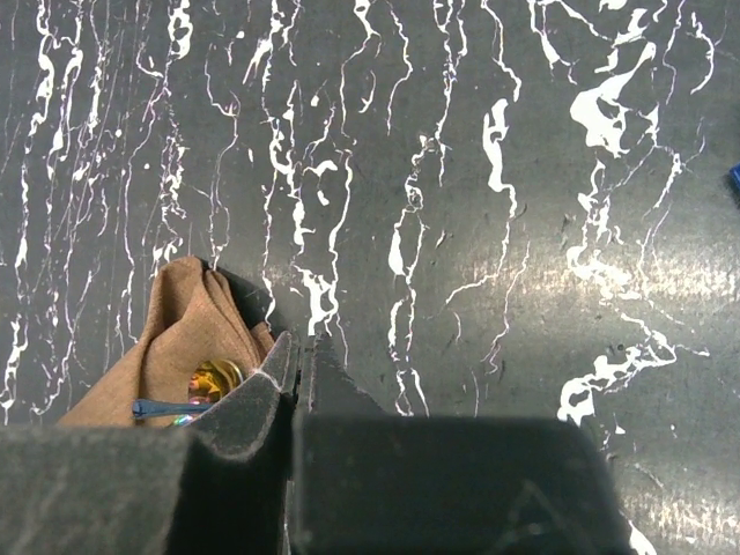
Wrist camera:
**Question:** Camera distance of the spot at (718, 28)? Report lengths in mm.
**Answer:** About 254 mm from the camera.

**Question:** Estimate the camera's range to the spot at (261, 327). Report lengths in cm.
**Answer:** The camera is 33.1 cm from the spot at (261, 327).

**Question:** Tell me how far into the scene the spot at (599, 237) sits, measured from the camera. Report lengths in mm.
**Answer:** I'd estimate 265 mm.

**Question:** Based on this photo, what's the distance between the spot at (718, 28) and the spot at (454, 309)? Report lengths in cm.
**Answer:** ~18.5 cm

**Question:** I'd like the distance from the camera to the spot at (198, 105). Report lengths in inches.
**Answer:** Its depth is about 14.8 in.

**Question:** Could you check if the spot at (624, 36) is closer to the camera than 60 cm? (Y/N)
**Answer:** Y.

